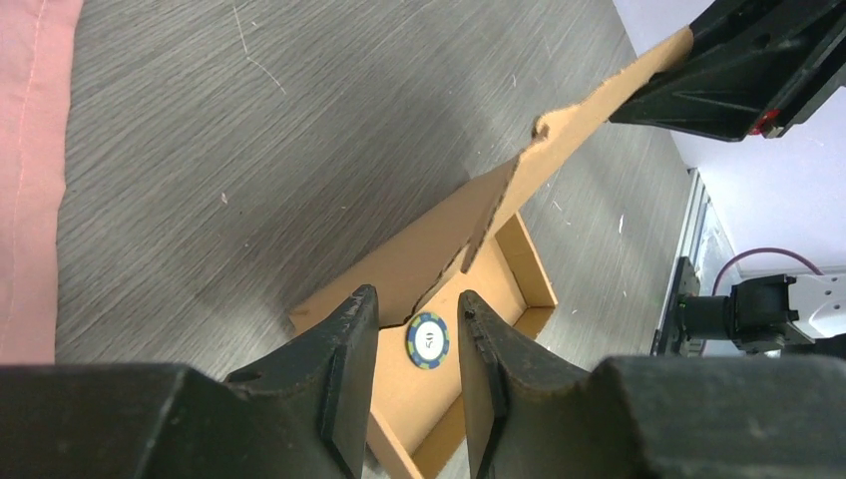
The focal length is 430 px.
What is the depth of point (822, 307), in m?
0.49
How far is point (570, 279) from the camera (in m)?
0.46
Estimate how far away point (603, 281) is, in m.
0.51
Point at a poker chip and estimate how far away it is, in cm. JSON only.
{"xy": [427, 336], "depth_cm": 31.1}
